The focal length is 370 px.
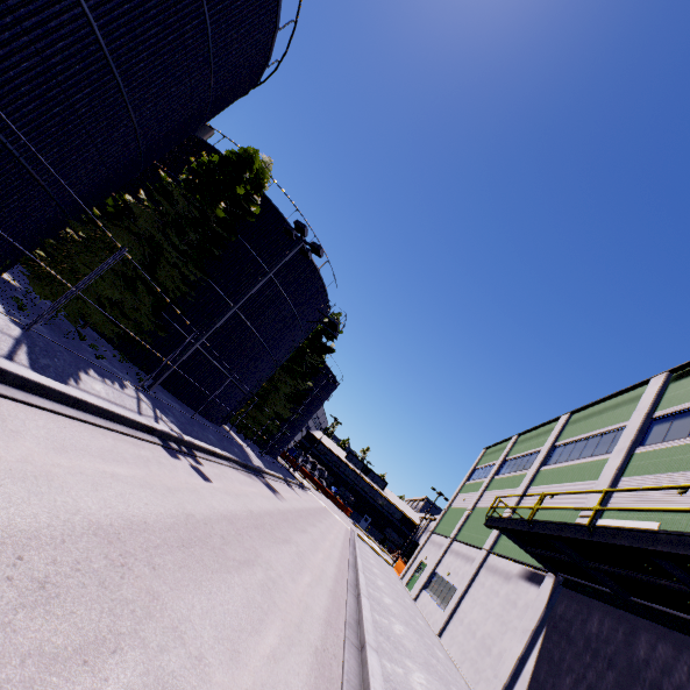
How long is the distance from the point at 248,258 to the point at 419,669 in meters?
20.1

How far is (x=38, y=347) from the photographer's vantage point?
355 inches

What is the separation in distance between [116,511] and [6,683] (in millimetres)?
3151

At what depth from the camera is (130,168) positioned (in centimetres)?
1273

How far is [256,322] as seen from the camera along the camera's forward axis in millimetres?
23596

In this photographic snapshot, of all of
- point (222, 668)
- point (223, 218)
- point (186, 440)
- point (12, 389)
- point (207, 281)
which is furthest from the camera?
point (207, 281)

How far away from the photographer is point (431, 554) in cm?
3148

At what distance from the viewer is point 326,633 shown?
7.68 meters

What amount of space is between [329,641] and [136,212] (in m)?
14.4

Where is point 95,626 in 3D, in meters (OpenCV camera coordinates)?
(-2.21, 2.49, 3.26)

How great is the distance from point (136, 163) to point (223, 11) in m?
5.52

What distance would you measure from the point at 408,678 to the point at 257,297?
18986 mm

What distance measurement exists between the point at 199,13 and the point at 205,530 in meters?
12.9

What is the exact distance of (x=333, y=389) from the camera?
4870 cm

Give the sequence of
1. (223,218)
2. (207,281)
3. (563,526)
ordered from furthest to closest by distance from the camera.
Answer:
(207,281)
(223,218)
(563,526)

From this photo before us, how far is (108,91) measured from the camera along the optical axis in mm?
9302

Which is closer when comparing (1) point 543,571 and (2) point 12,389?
(2) point 12,389

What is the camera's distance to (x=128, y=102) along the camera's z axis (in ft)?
32.8

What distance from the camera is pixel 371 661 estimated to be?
7.31 meters

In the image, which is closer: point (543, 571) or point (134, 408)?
point (134, 408)

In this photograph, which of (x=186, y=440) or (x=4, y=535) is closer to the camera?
(x=4, y=535)

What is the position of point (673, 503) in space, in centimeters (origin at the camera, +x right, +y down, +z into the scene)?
(994, 481, 1167)

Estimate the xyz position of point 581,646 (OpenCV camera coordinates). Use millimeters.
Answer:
(6833, 8754, 11122)
